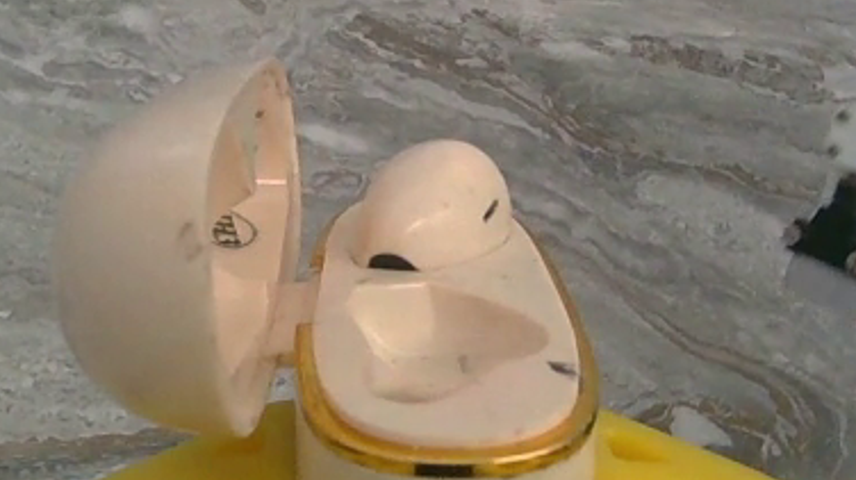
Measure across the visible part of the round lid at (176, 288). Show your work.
Physical size ≈ 2.8 cm
Edges: (176, 87), (176, 428)
Size in the image = 428 - 87 = 341 px
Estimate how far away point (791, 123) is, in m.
0.465
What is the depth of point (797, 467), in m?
0.304
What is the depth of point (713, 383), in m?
0.324
